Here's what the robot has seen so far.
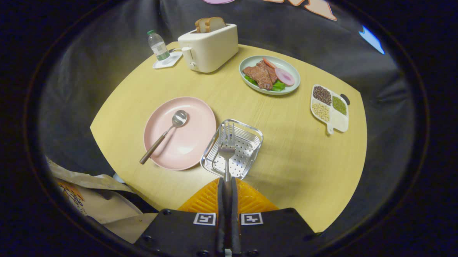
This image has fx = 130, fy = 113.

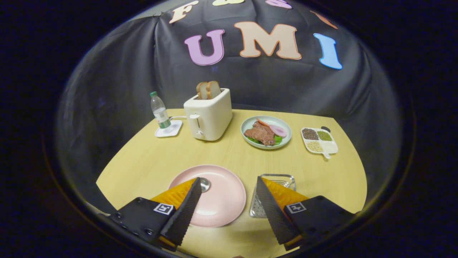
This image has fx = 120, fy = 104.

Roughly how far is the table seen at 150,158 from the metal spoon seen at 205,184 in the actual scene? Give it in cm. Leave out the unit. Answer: 28.6
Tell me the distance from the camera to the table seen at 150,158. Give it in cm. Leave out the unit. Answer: 38.7
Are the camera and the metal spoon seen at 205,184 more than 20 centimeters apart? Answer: yes
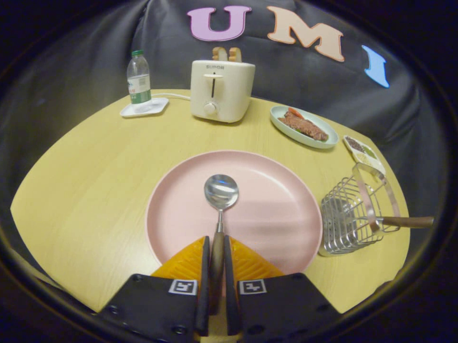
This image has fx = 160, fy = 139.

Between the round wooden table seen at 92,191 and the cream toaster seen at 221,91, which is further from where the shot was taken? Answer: cream toaster
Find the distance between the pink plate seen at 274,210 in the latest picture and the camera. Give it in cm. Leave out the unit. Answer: 19.6
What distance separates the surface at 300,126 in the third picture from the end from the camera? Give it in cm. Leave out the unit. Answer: 30.0
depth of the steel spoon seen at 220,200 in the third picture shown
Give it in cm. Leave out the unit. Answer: 19.1
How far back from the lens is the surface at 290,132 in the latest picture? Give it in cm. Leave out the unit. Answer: 32.2
